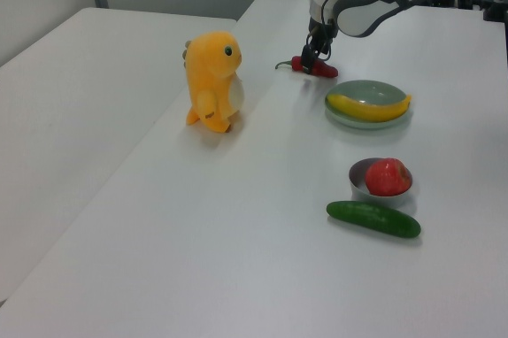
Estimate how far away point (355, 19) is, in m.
1.13
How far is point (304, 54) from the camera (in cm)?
135.6
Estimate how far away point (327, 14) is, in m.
1.27
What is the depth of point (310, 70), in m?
1.42
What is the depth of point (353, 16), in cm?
112.8
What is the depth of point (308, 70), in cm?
141.2
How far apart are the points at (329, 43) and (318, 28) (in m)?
0.14
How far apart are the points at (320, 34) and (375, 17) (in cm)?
22.4
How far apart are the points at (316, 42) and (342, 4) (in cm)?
22.1
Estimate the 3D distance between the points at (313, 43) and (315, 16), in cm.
8.1
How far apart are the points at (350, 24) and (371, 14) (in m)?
0.05
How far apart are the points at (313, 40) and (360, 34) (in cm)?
20.5
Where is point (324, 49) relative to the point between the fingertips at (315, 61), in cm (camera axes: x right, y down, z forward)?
2.6, -3.5, 1.2
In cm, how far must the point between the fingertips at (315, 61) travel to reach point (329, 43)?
5.9
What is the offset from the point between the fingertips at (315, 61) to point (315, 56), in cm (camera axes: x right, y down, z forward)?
-1.2, -0.2, -7.5
